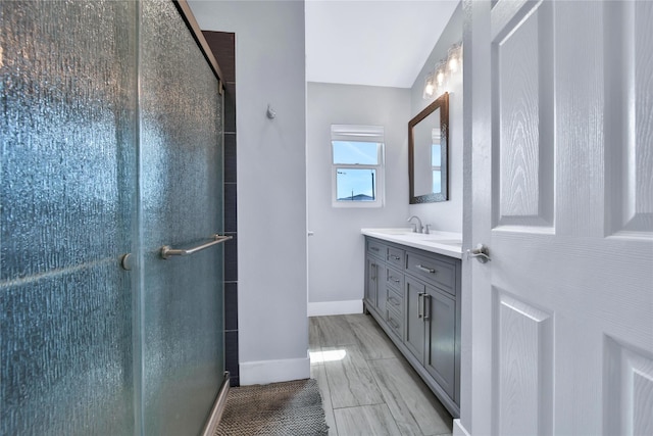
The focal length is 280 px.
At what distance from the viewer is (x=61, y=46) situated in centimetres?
51

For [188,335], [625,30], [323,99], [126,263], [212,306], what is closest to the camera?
[625,30]

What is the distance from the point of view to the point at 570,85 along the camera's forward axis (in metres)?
0.61

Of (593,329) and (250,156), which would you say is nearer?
(593,329)

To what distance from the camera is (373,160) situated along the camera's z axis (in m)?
3.07

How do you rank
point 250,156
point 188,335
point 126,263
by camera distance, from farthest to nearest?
point 250,156 → point 188,335 → point 126,263

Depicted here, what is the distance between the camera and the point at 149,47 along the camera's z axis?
2.70ft

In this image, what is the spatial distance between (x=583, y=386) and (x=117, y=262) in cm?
107

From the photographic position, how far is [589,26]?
1.85 feet

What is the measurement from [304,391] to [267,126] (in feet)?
5.26

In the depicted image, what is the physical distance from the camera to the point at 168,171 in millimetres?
961

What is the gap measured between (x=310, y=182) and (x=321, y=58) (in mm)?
1185

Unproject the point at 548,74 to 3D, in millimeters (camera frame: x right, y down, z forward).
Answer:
(530, -344, 675)

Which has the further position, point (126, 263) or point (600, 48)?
point (126, 263)

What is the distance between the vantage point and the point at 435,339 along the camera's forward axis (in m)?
1.57

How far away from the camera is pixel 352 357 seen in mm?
2086

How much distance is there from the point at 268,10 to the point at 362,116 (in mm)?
1482

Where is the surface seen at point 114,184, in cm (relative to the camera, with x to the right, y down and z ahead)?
(-51, -8, 68)

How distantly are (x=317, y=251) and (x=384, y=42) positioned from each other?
2.07m

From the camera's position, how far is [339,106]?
2979 millimetres

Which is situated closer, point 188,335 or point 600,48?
point 600,48

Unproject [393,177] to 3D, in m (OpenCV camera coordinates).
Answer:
(0.72, -0.44, 3.06)

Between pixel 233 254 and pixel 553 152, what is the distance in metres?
1.58
